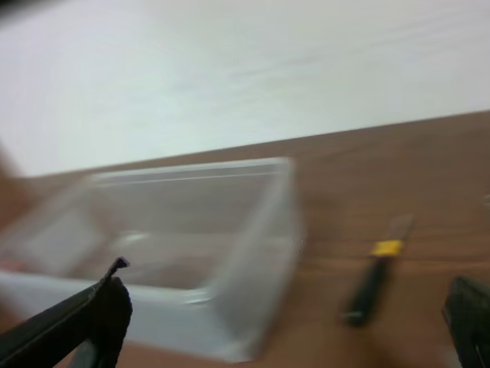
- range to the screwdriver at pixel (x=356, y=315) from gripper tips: 7.8 inches
